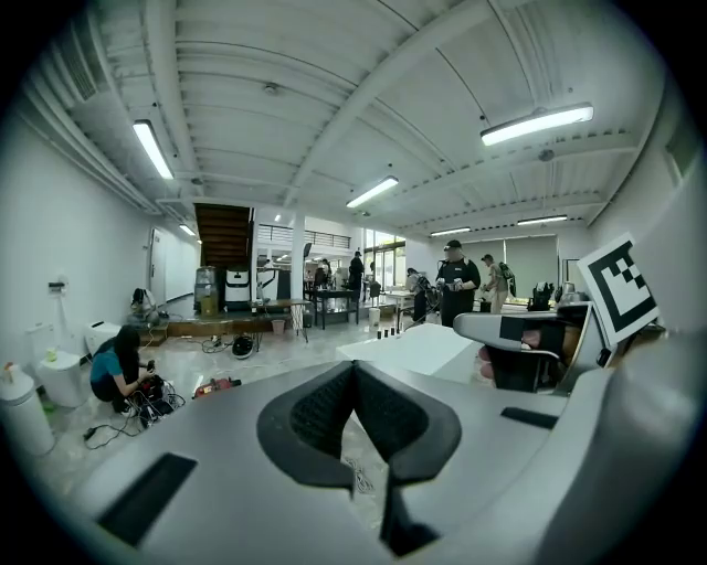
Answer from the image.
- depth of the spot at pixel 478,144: 146 cm
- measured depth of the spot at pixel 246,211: 324 cm
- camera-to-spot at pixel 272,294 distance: 347 cm
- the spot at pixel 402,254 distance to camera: 502 cm
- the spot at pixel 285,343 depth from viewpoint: 263 cm
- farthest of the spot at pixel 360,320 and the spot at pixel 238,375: The spot at pixel 360,320
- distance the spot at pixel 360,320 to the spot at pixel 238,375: 312 cm
